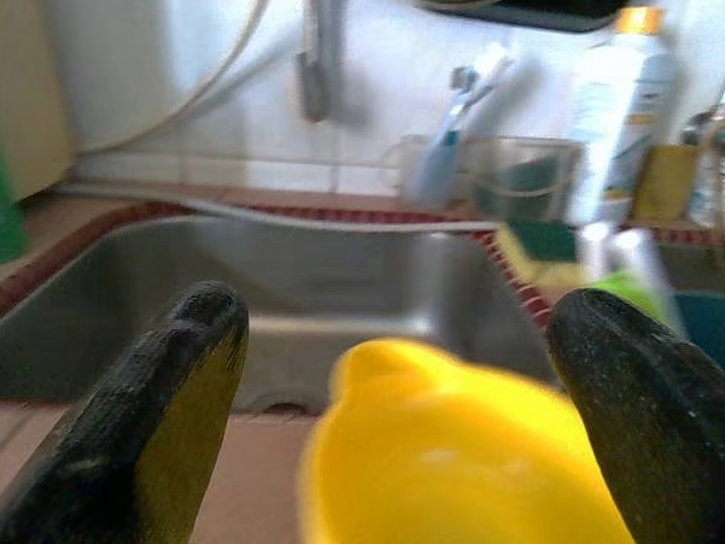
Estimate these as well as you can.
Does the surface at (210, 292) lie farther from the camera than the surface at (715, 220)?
no
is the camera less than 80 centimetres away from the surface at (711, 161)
yes
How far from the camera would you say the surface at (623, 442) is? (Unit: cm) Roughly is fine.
8 centimetres
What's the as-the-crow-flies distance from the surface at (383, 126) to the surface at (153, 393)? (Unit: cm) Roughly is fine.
55 centimetres
